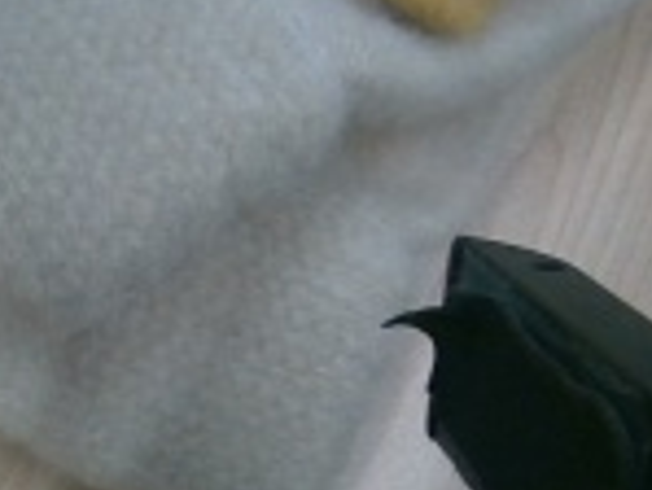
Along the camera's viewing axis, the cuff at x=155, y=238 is 132 millimeters out.
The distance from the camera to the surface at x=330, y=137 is 143 millimeters.
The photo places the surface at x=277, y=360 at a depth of 138 millimeters.
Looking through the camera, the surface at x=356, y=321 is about 143 millimeters away.
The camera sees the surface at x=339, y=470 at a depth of 154 millimeters.
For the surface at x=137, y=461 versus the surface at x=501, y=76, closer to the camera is the surface at x=137, y=461.
